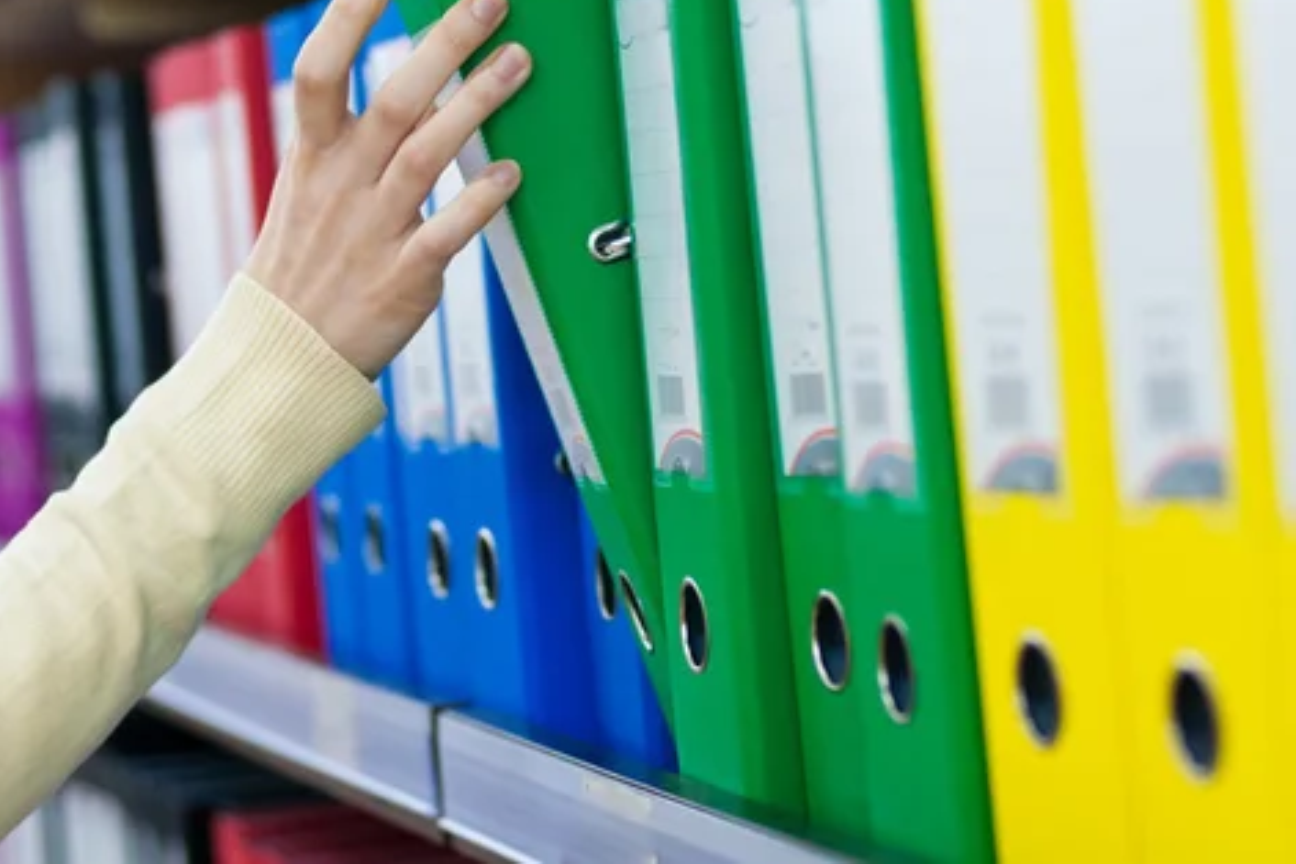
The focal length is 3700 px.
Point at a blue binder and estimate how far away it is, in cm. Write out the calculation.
Pixel: (425, 466)
Edges: (386, 15), (447, 697)
Size in the image = √((447 − 386)² + (697 − 15)²) = 685 px
Real size ≈ 30.0 cm
Distance = focal length × real size ÷ size in the image = 3700 × 30.0 ÷ 685 = 162.0 cm
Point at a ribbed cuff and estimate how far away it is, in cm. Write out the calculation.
Pixel: (262, 403)
Edges: (224, 298), (298, 496)
Size in the image = √((298 − 224)² + (496 − 298)²) = 211 px
Real size ≈ 8.5 cm
Distance = focal length × real size ÷ size in the image = 3700 × 8.5 ÷ 211 = 149.1 cm
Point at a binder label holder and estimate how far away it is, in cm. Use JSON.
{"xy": [1146, 155], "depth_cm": 112.2}
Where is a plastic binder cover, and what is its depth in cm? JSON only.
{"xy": [793, 337], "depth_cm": 129.5}
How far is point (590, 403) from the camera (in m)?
1.40
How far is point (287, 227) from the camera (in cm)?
146.7
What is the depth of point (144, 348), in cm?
202.9
